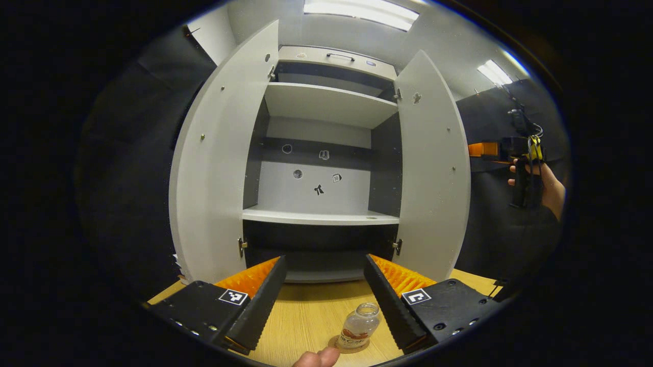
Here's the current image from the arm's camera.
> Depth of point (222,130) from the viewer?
roughly 8.2 in
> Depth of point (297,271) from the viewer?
roughly 17.2 in
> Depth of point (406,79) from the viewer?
roughly 16.9 in
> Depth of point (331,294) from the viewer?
roughly 18.6 in
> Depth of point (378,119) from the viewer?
roughly 24.8 in
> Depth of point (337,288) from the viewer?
roughly 20.2 in
